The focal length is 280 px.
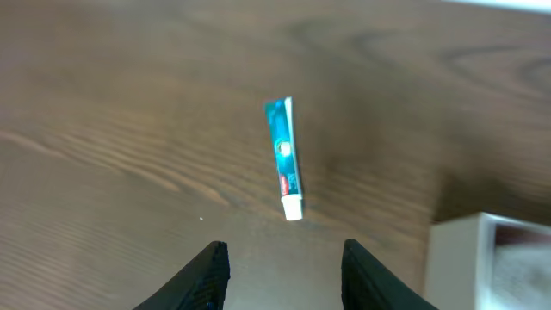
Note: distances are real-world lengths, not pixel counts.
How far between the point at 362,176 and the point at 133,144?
27.4cm

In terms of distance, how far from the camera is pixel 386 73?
34.7 cm

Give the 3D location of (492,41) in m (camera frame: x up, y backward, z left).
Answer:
(0.144, -0.350, -0.272)

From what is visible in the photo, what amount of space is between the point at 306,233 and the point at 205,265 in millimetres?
228

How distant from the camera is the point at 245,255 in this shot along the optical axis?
0.945 ft

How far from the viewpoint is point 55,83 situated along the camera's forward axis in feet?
1.26

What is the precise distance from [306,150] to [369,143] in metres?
0.07

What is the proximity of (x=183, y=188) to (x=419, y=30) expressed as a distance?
1.177 feet

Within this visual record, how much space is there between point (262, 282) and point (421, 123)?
9.77 inches

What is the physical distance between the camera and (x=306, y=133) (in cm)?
32.8

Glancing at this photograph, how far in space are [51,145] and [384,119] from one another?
0.41m

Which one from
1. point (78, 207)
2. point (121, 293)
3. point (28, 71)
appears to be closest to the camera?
point (121, 293)

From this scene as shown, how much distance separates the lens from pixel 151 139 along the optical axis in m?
0.34

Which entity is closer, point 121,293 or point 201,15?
point 121,293

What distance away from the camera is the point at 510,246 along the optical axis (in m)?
0.19

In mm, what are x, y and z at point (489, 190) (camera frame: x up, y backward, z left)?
(-36, -290, -222)

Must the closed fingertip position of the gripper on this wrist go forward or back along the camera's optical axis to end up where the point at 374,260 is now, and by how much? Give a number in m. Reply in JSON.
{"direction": "back", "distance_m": 0.019}

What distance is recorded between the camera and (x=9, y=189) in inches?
13.19

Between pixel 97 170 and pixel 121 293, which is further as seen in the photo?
pixel 97 170

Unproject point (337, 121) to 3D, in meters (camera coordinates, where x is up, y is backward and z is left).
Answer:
(0.040, -0.330, -0.071)

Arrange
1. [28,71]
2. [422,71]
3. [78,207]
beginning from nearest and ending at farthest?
[78,207]
[422,71]
[28,71]

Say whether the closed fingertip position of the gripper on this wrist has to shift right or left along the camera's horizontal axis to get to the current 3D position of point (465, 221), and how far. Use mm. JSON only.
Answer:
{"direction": "right", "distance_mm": 154}

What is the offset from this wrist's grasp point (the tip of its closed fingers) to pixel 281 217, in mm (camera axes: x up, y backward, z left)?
(-32, -203, -4)

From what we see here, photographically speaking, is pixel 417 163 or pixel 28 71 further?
pixel 28 71

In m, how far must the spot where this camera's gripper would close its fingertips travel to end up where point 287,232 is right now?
0.20

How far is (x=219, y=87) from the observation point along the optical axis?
0.36 metres

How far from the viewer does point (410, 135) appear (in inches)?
12.49
